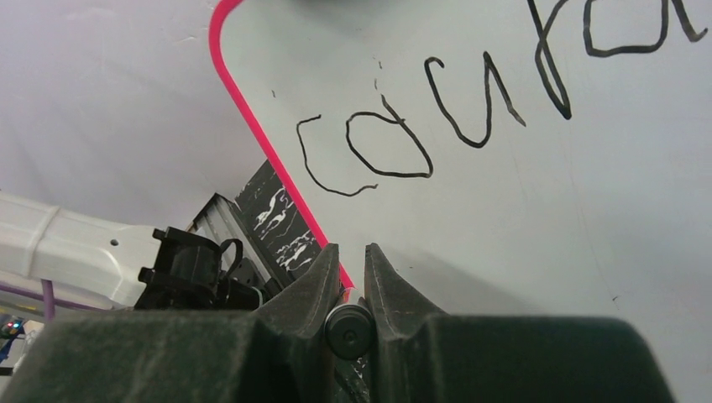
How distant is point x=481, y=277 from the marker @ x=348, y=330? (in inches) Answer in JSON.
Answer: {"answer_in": 4.4}
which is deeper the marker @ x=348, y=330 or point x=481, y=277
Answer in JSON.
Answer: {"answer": "point x=481, y=277"}
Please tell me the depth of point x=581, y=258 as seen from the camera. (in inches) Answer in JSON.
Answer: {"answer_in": 6.1}
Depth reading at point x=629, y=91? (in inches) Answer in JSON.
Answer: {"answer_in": 4.8}
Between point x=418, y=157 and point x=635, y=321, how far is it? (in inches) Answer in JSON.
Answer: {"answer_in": 4.7}
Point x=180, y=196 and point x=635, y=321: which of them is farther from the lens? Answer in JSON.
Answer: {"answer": "point x=180, y=196"}
